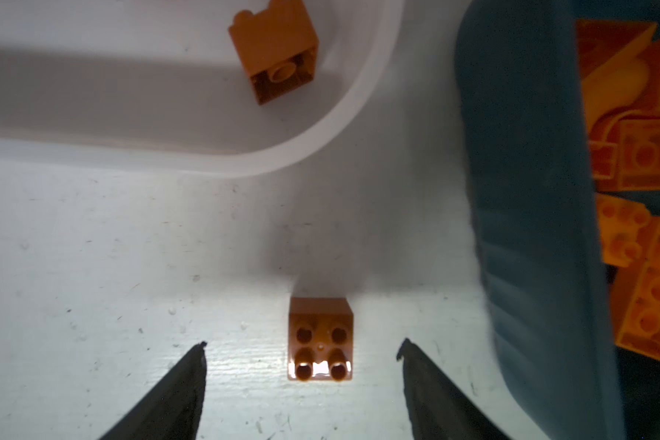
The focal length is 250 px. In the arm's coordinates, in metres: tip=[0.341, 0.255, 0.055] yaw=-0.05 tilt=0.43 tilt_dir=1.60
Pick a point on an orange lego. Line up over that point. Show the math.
Orange lego: at (275, 41)
Where the gripper would land: (305, 326)
Error right in the image ≈ -0.012 m
Error up in the image ≈ 0.115 m
Image right, in the arm's axes = (cos(yaw), sin(yaw)) = (cos(-0.05), sin(-0.05)) = (0.999, -0.050)
Image up, in the arm's axes = (-sin(yaw), cos(yaw)) = (0.050, 0.999)
Move = error right · image right + error up · image up = -0.012 · (0.999, -0.050) + 0.115 · (0.050, 0.999) = (-0.006, 0.115) m
Target = tip + move = (0.341, 0.255) + (-0.006, 0.115) = (0.335, 0.370) m
Length of the move = √((-0.006)² + 0.115²) = 0.115 m
Lined up already (within 0.02 m)? 0.115 ≥ 0.02, so no
